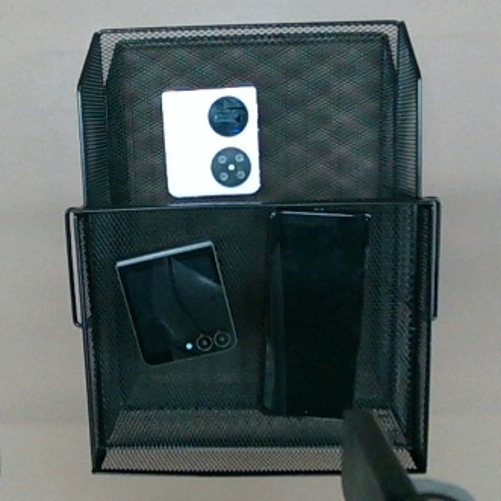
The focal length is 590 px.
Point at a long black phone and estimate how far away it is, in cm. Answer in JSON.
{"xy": [315, 311], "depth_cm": 43.6}
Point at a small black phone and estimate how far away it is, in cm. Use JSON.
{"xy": [176, 304], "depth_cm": 42.5}
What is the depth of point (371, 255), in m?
0.547
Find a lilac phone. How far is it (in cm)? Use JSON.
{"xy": [211, 143], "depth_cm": 46.3}
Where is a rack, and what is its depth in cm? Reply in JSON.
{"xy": [248, 253], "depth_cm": 43.2}
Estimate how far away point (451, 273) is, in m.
0.552
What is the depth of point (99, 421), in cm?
44.8
